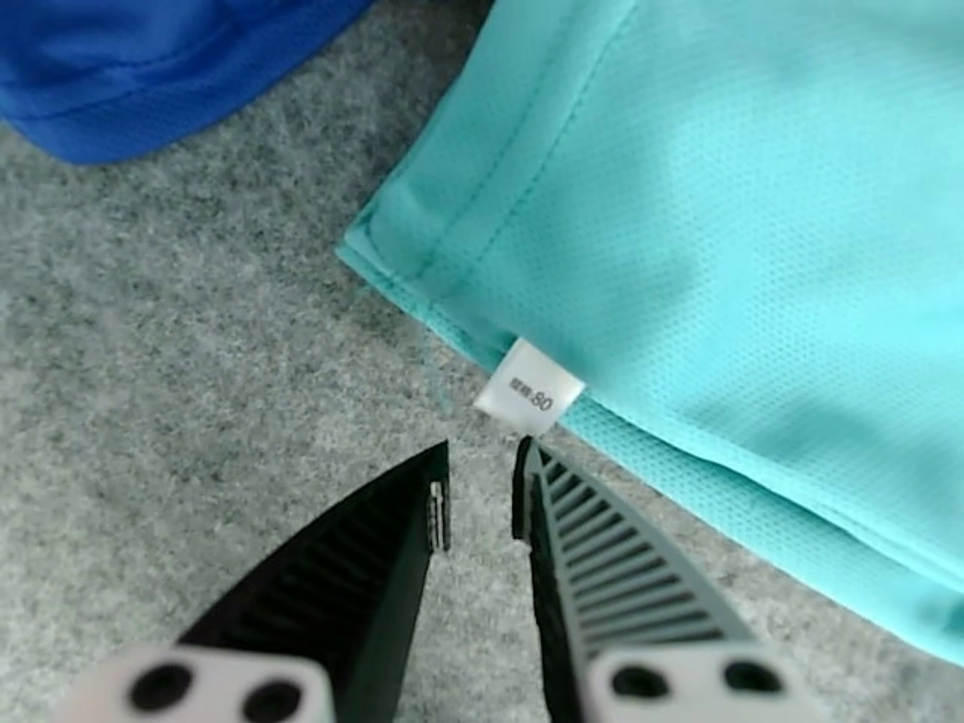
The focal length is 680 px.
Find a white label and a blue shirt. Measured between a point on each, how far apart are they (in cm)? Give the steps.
White label: pixel (526, 398), depth ≈ 13.0 cm
Blue shirt: pixel (149, 59), depth ≈ 11.6 cm
Difference across the image ≈ 8.7 cm
Depth difference = 13.0 − 11.6 = 1.4 cm
Distance = √(difference across the image² + depth difference²) = √(8.7² + 1.4²) = 8.8 cm
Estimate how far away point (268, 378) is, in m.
0.14
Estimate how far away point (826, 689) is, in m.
0.16
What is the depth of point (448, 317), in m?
0.13
